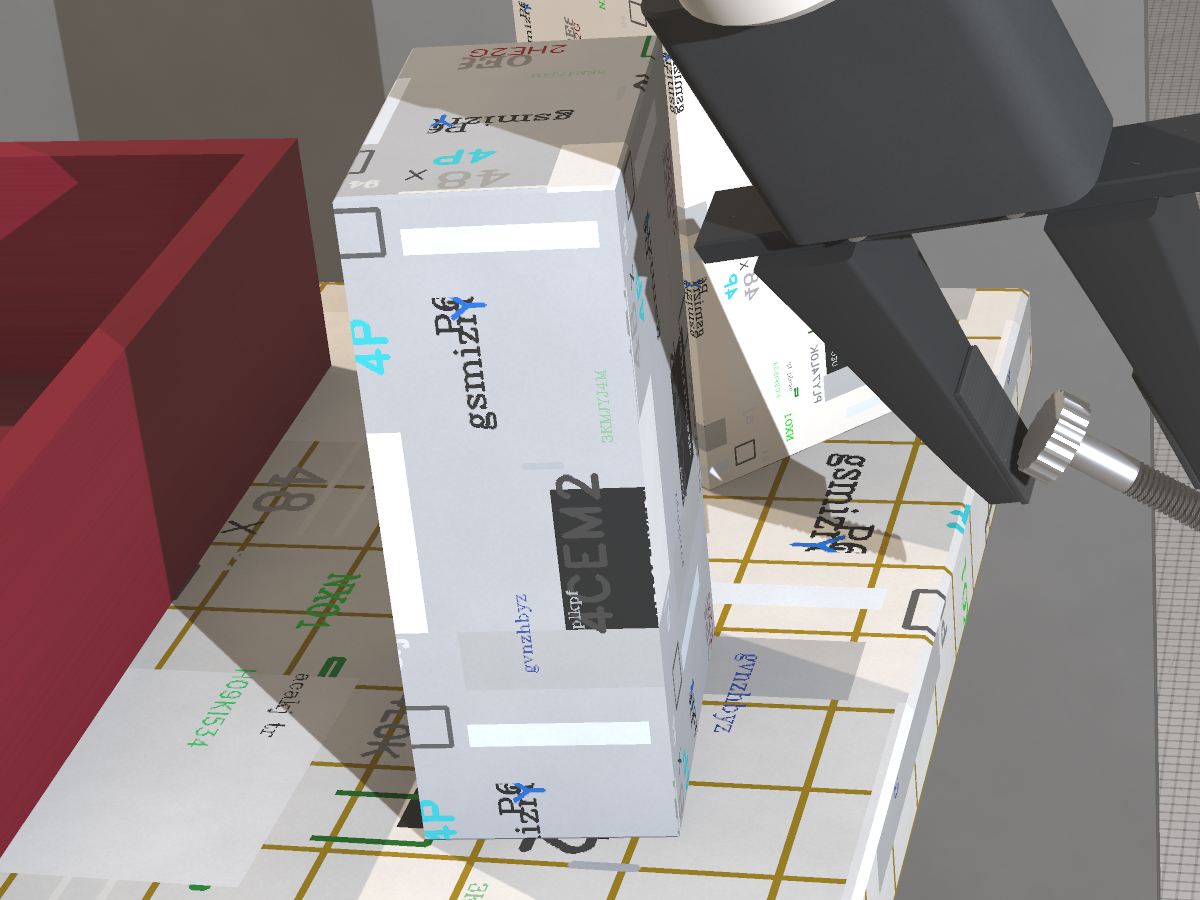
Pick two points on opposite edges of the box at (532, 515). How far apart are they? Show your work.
Physical size ≈ 18.2 cm
Edges: (490, 44), (562, 837)
Apparent size = sqrt((562 - 490)^2 + (837 - 44)^2) = 796 px
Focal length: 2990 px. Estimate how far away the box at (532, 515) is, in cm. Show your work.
Distance from the camera = focal length * physical size / apparent size = 2990 * 18.2 / 796 = 68.4 cm
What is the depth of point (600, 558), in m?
0.645
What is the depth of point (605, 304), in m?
0.618
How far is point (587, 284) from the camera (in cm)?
61.6
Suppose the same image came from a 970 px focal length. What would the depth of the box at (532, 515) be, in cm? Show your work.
Distance from the camera = focal length * physical size / apparent size = 970 * 18.2 / 796 = 22.2 cm
